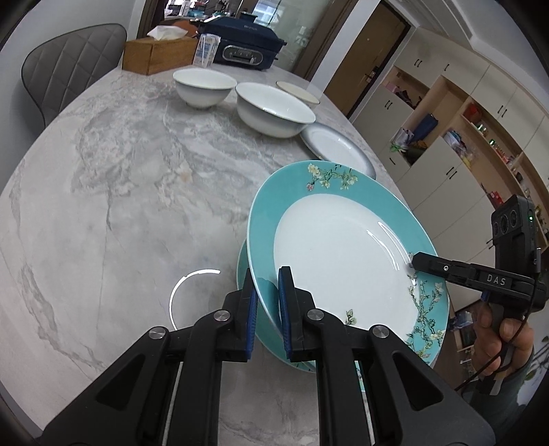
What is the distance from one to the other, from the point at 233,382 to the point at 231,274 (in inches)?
3.94

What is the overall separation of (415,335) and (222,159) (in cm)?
30.9

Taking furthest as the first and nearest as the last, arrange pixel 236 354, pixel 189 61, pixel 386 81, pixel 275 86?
pixel 386 81 > pixel 275 86 > pixel 189 61 > pixel 236 354

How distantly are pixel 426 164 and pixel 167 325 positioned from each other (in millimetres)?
2777

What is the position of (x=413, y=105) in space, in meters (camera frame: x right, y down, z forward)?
(2.093, -1.649, 2.182)

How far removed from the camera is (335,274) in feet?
0.515

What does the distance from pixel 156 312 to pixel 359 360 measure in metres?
0.151

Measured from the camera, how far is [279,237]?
0.507 ft

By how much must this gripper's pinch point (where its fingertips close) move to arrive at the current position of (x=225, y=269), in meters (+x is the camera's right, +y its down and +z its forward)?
(-0.040, 0.012, 0.062)

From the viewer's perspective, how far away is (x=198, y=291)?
171 millimetres

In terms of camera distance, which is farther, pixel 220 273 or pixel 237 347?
pixel 220 273

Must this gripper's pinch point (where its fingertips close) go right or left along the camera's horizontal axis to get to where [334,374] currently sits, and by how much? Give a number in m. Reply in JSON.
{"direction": "right", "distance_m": 0.020}

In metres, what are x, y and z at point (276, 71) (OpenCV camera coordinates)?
(0.036, -0.657, 0.772)

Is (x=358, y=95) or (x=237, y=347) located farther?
(x=358, y=95)

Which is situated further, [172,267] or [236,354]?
[172,267]

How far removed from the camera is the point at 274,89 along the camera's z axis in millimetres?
382

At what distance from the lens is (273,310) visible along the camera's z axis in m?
0.099

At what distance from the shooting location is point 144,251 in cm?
17.0

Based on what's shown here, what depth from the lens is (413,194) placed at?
2.136m

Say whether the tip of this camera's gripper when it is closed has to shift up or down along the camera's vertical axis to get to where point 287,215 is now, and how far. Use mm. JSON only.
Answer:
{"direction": "up", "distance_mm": 38}

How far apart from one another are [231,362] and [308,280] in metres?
0.095

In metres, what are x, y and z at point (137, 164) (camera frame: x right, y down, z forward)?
(-0.162, -0.069, 0.220)

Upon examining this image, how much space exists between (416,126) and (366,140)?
848 mm

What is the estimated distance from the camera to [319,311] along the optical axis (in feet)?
0.263

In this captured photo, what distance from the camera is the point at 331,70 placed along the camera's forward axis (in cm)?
159.8

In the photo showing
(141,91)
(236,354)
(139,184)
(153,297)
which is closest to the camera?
(236,354)

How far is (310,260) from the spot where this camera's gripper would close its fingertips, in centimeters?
4.1
